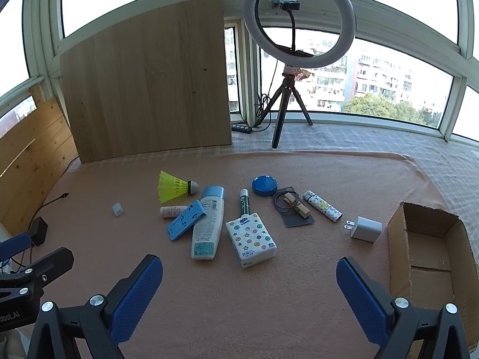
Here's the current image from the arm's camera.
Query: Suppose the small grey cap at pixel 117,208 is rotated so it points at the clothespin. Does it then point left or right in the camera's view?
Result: right
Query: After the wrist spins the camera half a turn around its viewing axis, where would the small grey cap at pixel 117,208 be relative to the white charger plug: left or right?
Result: right
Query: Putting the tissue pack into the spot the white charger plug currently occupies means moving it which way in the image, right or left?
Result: right
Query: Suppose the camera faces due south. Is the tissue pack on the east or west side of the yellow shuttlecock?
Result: west
